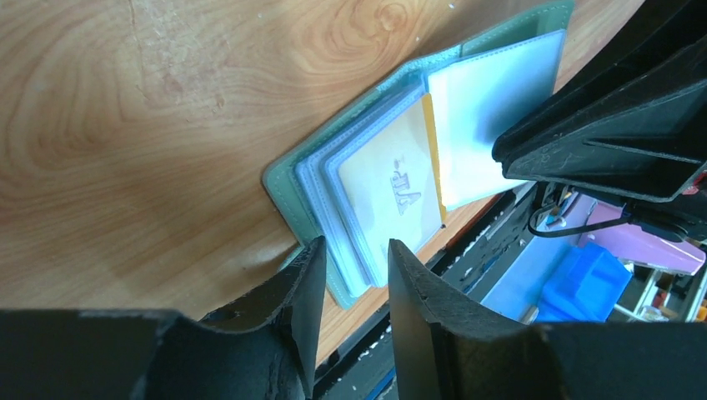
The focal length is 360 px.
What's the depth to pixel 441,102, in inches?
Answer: About 6.3 inches
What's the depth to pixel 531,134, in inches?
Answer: About 6.8 inches
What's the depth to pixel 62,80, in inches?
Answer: About 3.0 inches
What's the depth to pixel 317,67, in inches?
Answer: About 4.8 inches
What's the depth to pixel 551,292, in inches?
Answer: About 26.6 inches
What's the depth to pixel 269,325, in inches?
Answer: About 2.5 inches
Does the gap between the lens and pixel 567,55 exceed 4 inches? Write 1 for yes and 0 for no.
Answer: 1
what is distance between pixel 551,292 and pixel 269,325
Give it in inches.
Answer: About 28.9 inches
